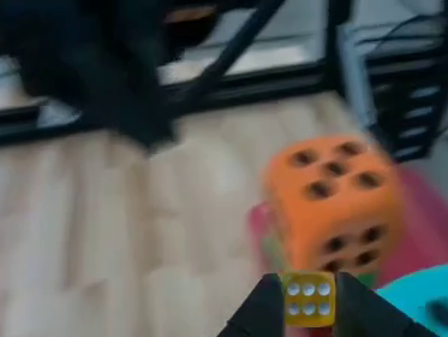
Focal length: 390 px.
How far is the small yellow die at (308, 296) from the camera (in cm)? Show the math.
Actual size ≈ 1.4 cm
Opposite edges: (308, 271), (308, 327)
Size in the image = 327 − 271 = 56 px
Depth = focal length × actual size ÷ size in the image = 390 × 1.4 ÷ 56 = 9.8 cm
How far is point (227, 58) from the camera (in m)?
0.557
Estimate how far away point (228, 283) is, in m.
0.389
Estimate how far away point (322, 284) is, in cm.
9.9
